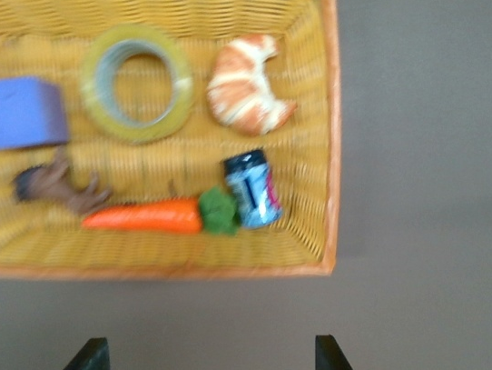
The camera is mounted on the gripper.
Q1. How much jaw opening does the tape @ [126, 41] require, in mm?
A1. Around 110 millimetres across.

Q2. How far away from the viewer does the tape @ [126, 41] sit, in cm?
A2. Around 34.0 centimetres.

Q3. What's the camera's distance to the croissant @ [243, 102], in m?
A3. About 0.352 metres.

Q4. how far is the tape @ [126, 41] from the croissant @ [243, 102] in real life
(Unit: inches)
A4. Somewhere around 5.0 inches.

